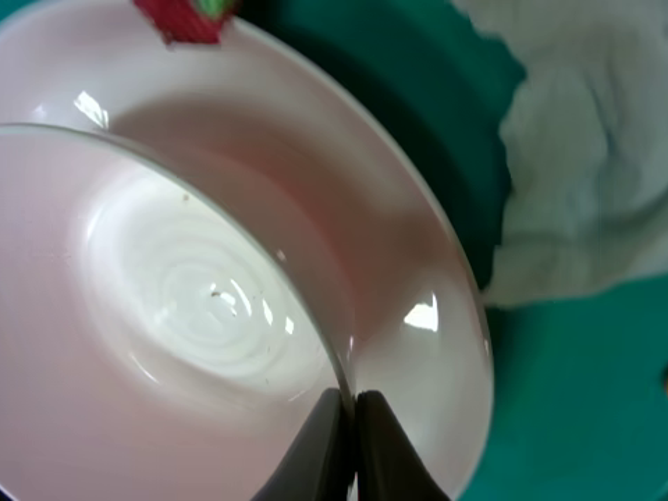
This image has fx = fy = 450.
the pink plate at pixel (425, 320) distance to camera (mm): 114
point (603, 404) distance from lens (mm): 117
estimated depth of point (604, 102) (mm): 81
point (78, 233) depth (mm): 137
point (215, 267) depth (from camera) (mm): 133
